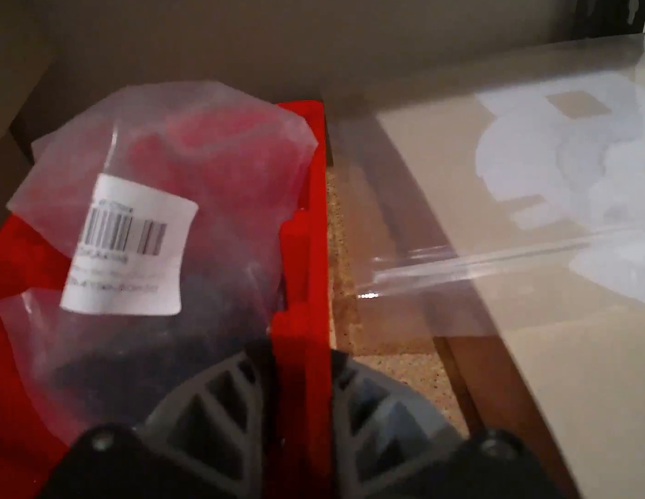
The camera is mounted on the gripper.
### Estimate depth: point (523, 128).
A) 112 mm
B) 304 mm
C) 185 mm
C

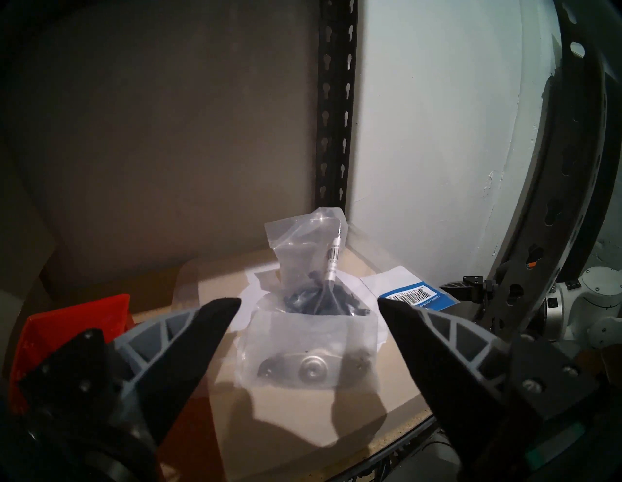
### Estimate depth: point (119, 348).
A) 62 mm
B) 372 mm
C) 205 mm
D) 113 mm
A

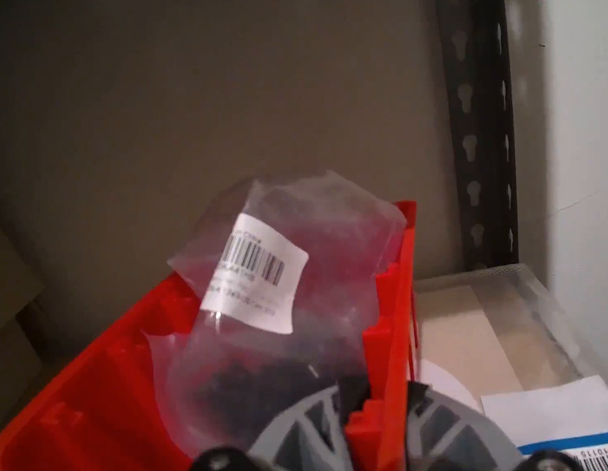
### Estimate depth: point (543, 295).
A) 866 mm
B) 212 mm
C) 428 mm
B

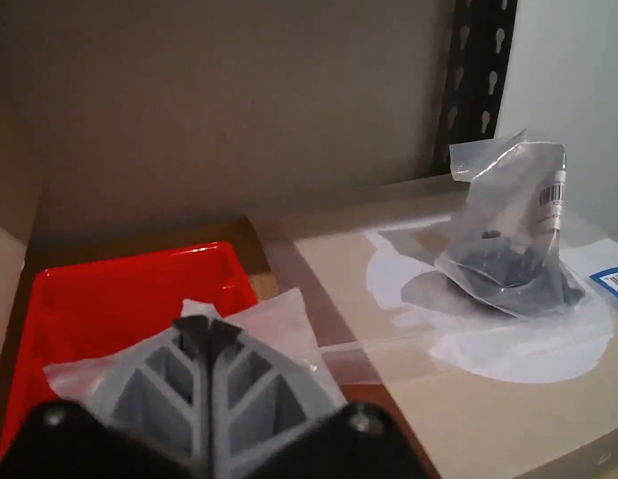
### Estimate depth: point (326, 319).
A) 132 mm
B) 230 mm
B

